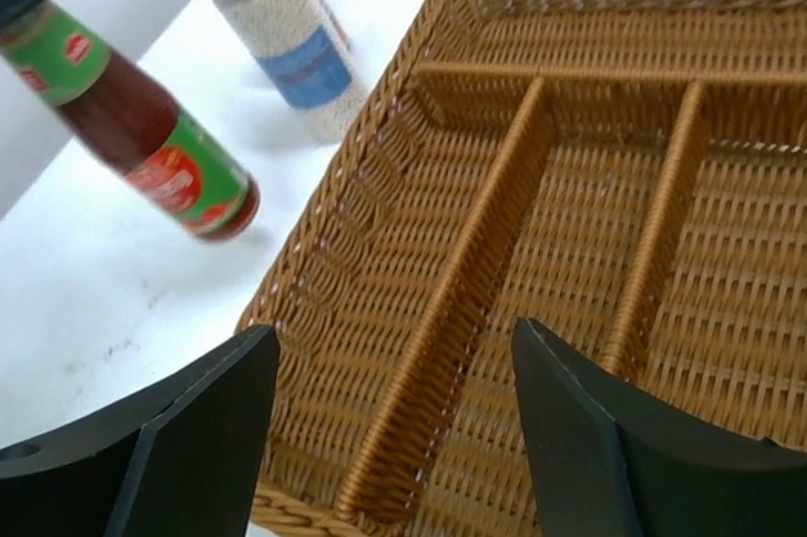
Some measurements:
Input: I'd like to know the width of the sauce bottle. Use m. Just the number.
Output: 0.050
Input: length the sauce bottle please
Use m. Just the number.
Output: 0.158
